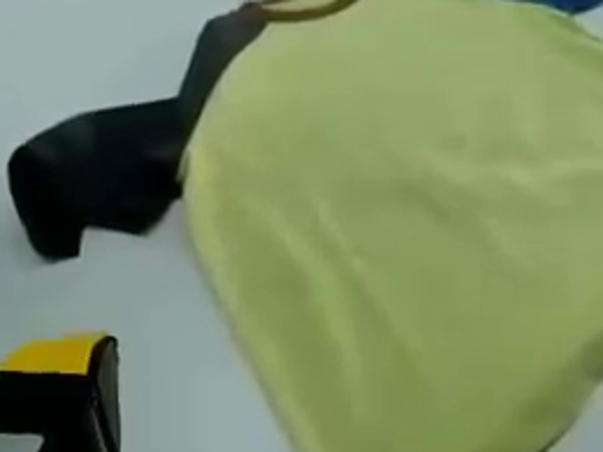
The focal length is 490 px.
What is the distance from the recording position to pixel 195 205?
310 millimetres

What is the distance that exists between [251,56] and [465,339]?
28.1cm

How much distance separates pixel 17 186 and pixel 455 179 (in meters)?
0.288

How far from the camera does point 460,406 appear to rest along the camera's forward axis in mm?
214

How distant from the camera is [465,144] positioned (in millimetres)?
302

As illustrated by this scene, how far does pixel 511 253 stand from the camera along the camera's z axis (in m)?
0.253

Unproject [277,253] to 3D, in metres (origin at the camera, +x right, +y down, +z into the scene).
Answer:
(-0.014, 0.016, 0.281)

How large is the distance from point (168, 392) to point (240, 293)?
70 mm

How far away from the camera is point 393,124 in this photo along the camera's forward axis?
32.3cm

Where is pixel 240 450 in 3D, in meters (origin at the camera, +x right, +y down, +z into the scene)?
(-0.034, 0.111, 0.224)

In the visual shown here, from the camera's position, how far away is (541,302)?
0.763ft

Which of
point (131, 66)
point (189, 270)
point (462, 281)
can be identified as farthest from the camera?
point (131, 66)

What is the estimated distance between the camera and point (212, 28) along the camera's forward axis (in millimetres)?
423

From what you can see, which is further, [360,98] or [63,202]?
[360,98]

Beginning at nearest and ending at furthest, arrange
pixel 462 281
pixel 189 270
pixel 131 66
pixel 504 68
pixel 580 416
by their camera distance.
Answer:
pixel 580 416, pixel 462 281, pixel 189 270, pixel 504 68, pixel 131 66

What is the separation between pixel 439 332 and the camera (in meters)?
0.237

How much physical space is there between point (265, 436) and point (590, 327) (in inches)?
6.67

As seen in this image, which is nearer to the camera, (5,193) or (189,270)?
(189,270)

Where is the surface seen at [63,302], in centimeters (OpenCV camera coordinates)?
(-15.4, 5.5, 29.0)

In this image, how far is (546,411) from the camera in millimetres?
202

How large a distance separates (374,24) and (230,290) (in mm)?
260

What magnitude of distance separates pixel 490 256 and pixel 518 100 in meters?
0.131

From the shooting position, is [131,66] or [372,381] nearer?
[372,381]
